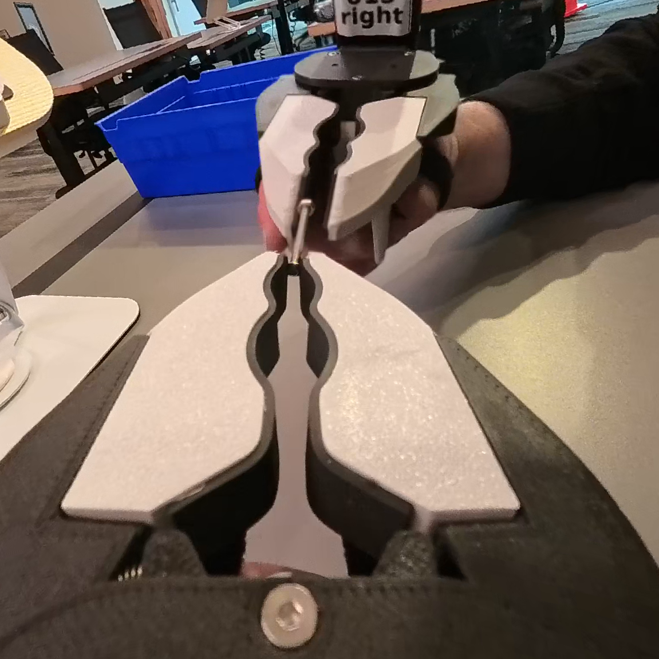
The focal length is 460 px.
the spot at pixel (x=56, y=253) or the spot at pixel (x=155, y=436) farther away:
The spot at pixel (x=56, y=253).
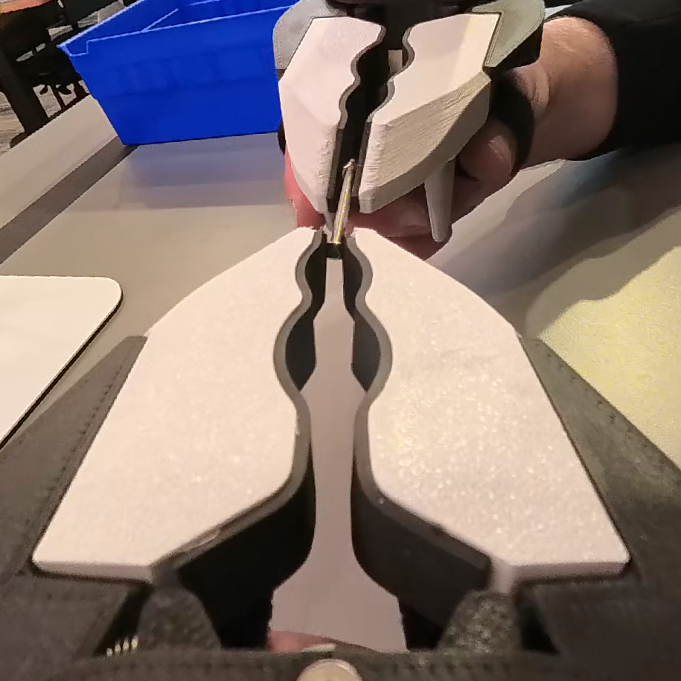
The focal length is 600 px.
the spot at pixel (x=464, y=109) or the spot at pixel (x=445, y=346) farther away:
The spot at pixel (x=464, y=109).
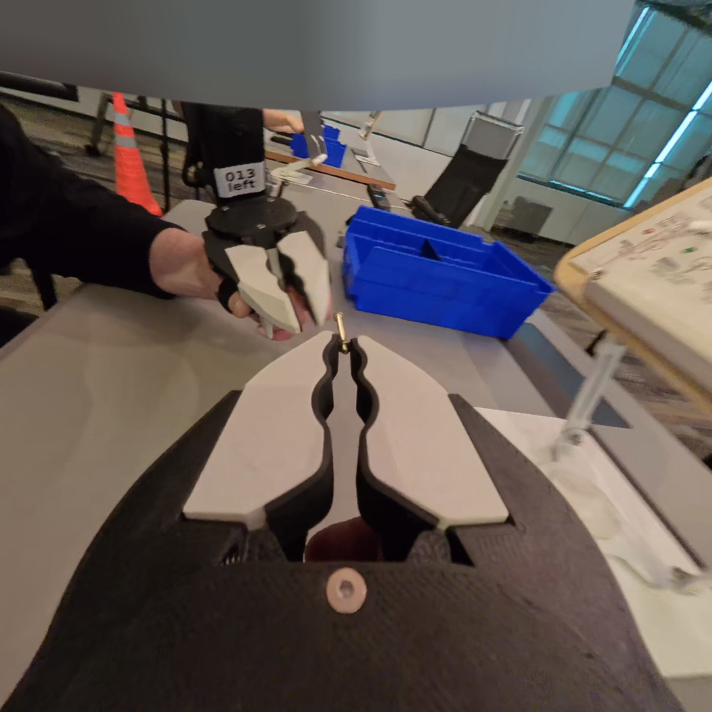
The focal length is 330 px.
the spot at pixel (x=296, y=460) or the spot at pixel (x=595, y=425) farther away:
The spot at pixel (x=595, y=425).
